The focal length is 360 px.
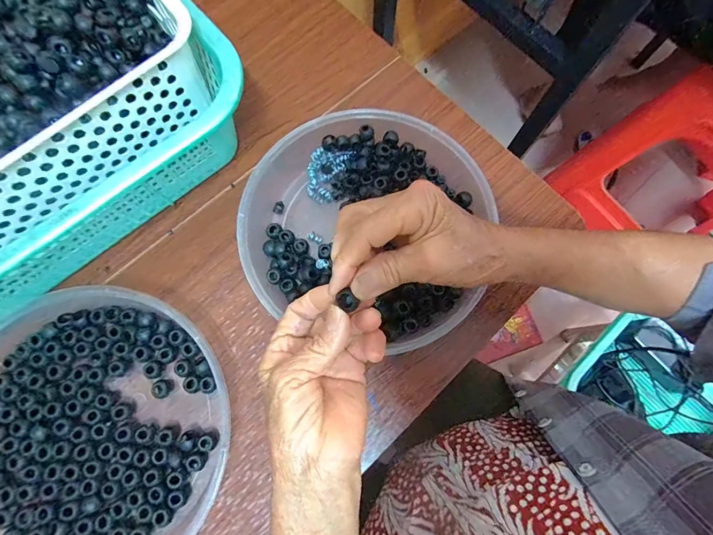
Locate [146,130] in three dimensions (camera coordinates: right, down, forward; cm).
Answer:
(-18.0, -11.8, 31.5)

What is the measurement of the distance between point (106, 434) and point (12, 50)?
301mm

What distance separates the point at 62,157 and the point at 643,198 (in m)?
1.33

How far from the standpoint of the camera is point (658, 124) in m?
0.61

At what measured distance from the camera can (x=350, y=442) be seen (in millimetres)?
223

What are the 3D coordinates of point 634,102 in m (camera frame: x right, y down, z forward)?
(0.692, -0.409, 0.859)

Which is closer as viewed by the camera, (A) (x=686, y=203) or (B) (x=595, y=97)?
(B) (x=595, y=97)

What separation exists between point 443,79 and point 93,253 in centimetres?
107.2

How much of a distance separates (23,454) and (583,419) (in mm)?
456

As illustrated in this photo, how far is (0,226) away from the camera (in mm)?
288

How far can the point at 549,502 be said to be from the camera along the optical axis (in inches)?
9.65

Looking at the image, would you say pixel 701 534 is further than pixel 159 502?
No

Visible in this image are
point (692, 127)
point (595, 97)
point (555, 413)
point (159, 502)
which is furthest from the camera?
point (595, 97)

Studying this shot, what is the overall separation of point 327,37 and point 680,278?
42.2 centimetres

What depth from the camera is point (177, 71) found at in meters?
0.29

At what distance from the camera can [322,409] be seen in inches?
8.73

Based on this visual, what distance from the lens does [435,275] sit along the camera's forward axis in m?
0.21

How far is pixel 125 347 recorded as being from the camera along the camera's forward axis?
323 mm

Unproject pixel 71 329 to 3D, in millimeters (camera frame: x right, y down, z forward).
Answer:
(-251, 54, 327)

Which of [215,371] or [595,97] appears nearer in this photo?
[215,371]

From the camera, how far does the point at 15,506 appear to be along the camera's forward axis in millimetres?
296

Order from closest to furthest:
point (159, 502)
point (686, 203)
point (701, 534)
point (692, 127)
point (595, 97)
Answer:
point (701, 534) → point (159, 502) → point (692, 127) → point (595, 97) → point (686, 203)

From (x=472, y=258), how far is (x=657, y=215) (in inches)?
46.50
